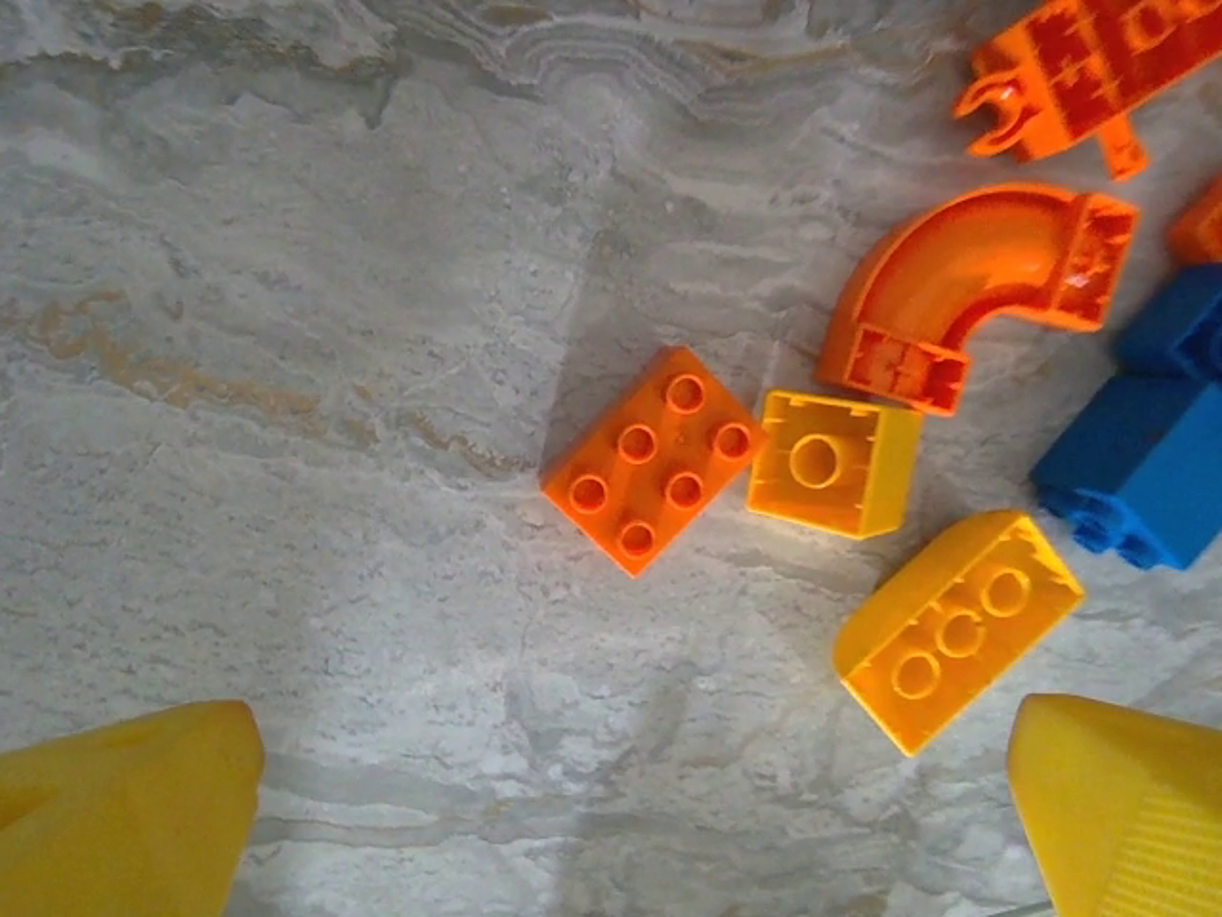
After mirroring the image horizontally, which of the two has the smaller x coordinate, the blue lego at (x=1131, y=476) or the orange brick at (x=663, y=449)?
The blue lego.
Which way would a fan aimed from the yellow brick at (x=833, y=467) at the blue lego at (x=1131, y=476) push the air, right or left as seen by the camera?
Right.
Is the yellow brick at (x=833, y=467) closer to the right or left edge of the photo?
Right.
